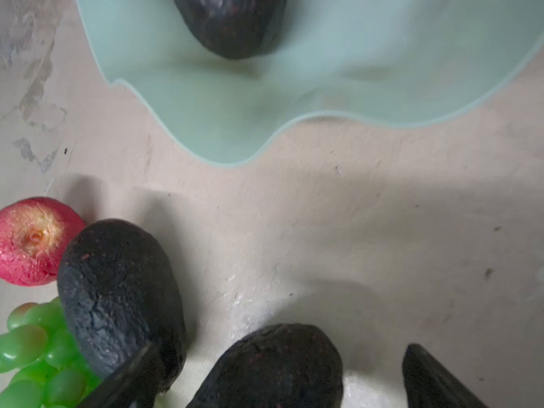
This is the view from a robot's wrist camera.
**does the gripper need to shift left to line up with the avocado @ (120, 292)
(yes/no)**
Yes.

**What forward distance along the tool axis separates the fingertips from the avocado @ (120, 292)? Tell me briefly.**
41 mm more.

